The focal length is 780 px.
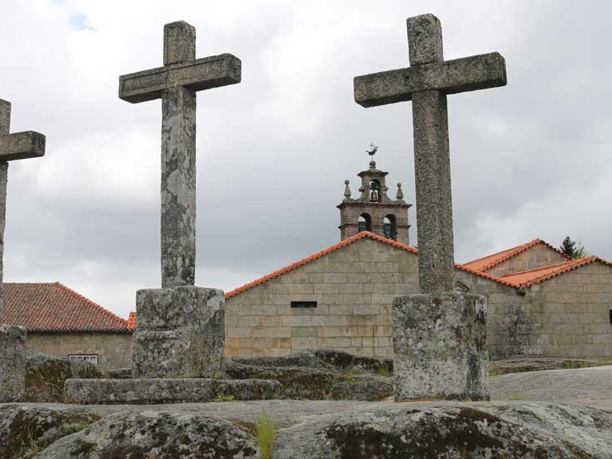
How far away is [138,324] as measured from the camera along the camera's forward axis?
300 inches

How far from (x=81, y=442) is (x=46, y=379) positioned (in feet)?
17.4

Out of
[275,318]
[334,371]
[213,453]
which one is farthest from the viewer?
[275,318]

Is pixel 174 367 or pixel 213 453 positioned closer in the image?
pixel 213 453

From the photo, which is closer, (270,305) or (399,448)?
(399,448)

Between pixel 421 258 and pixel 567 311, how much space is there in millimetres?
16113

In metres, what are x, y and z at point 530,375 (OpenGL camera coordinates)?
(3.51, -2.29, -12.13)

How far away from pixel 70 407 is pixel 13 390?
168 inches

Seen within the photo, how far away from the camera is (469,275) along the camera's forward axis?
21750mm

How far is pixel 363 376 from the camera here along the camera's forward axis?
986 cm

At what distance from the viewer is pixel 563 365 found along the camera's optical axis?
645 inches

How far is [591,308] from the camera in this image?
21461 mm

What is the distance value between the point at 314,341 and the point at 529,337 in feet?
20.3

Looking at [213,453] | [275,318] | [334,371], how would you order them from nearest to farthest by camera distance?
[213,453] < [334,371] < [275,318]

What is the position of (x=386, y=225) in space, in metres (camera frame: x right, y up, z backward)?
(3.49, 0.18, -33.67)

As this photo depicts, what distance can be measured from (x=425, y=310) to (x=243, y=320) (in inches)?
523

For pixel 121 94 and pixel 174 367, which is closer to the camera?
pixel 174 367

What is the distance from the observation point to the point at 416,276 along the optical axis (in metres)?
20.0

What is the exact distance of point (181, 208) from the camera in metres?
7.95

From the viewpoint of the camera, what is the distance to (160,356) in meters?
7.31

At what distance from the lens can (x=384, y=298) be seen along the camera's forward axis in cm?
1964

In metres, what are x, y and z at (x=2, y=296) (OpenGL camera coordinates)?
(-3.49, -0.77, -9.07)

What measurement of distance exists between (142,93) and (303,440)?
18.3 feet
